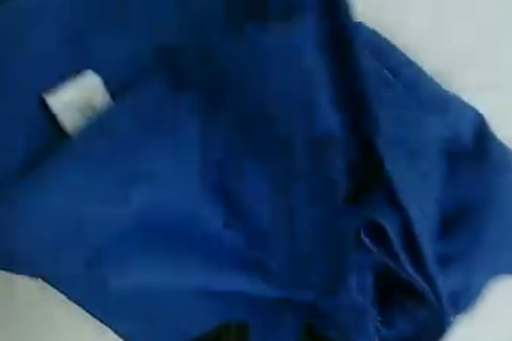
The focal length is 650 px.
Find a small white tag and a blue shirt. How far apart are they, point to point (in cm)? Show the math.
Small white tag: at (78, 101), depth ≈ 20.0 cm
Blue shirt: at (199, 166), depth ≈ 20.3 cm
Gap across the image ≈ 4.1 cm
Depth gap = 20.3 - 20.0 = 0.3 cm
Straight-line distance = √(gap across the image² + depth gap²) = √(4.1² + 0.3²) = 4.1 cm
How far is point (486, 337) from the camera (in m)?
0.219
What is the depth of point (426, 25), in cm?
20.5
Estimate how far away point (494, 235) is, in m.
0.208
